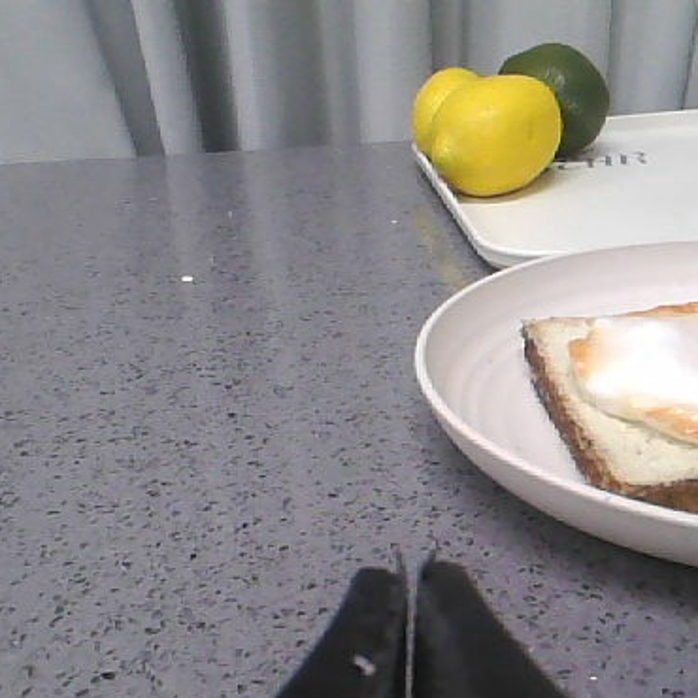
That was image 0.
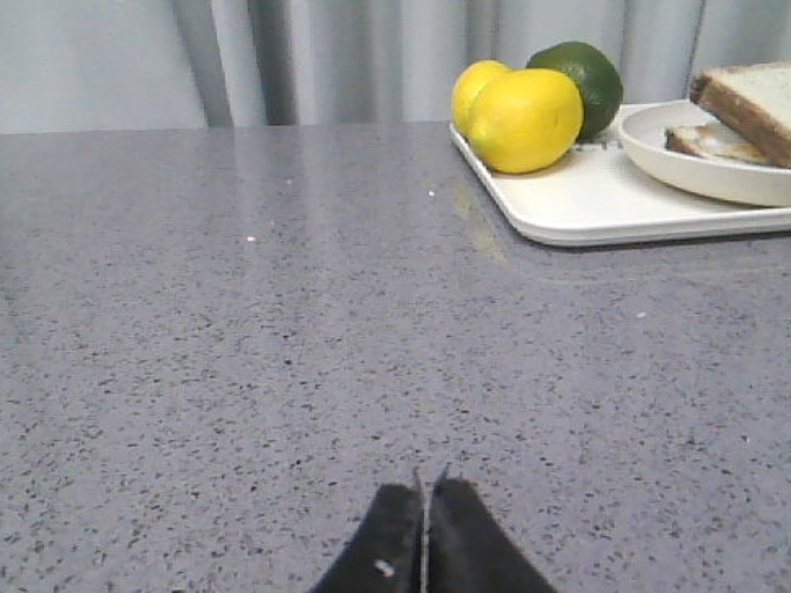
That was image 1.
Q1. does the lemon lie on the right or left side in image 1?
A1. Right

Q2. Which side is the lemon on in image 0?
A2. Right

